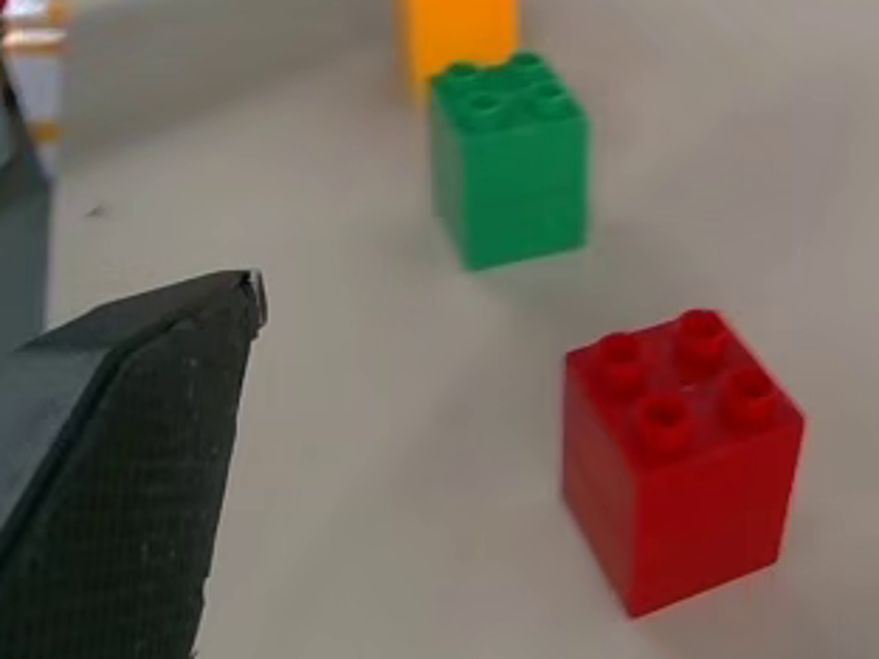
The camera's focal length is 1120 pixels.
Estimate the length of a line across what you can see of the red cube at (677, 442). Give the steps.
Physical size ~ 4.9 cm
Edges: (633, 331), (732, 579)
Size in pixels = sqrt((732 - 633)**2 + (579 - 331)**2) = 267 px
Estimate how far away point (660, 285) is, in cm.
27.5
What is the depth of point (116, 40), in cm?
36.1
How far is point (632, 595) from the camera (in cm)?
19.3
